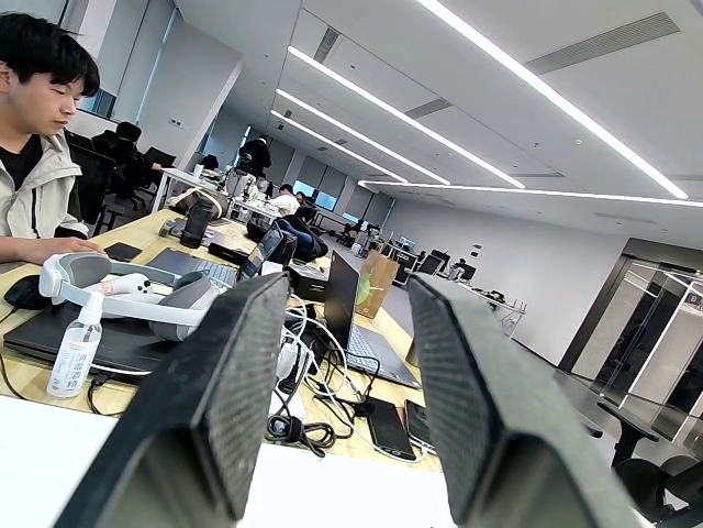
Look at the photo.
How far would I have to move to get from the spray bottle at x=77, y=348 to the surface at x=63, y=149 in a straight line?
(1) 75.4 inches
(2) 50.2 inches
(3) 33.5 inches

3

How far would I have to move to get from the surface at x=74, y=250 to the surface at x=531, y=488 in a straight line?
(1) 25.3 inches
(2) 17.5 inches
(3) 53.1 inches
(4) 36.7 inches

4

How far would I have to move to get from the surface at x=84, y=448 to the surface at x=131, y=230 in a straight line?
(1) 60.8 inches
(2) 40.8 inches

2

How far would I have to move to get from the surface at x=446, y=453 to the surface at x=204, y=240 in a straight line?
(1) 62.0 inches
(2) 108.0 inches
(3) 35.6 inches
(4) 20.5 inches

1

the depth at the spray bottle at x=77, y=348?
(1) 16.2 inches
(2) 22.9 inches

1

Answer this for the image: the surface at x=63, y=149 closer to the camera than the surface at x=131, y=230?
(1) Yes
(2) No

1

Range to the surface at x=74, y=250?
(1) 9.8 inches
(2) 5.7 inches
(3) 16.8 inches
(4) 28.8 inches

4

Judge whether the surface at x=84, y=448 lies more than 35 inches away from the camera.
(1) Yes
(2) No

2

